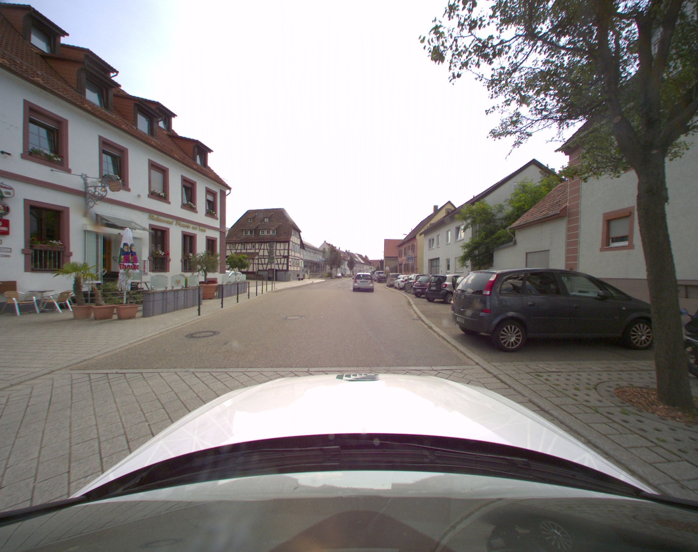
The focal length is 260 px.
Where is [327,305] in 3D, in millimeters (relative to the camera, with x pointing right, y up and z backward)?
(-1246, -1471, -12391)

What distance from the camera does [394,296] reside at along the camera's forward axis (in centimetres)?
1816

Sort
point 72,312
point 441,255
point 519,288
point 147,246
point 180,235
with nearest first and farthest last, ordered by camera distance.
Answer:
point 519,288, point 72,312, point 147,246, point 180,235, point 441,255

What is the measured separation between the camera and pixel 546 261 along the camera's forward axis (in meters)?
13.1

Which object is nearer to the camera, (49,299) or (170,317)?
(170,317)

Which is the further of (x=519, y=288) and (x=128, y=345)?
(x=128, y=345)

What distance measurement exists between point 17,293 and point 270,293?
12432 mm

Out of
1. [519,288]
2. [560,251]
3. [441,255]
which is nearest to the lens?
[519,288]

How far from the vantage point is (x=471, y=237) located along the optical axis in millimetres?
21762

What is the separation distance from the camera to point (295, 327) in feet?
24.1

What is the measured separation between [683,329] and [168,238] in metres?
18.9

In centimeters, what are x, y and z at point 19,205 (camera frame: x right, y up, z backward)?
(-1124, 228, -878)

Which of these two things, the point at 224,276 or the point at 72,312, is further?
the point at 224,276

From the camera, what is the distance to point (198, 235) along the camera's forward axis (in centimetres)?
1715

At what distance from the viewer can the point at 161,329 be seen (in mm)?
6970

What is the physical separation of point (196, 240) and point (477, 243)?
19.0 m

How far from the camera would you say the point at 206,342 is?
5.79 metres

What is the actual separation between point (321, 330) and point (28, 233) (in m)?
10.9

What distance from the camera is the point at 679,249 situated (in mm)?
7605

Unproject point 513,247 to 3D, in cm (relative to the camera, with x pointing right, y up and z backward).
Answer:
(965, 163, -1574)

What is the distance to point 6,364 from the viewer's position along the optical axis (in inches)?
169

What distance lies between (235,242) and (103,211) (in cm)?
3443

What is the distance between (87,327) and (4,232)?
5.10 m
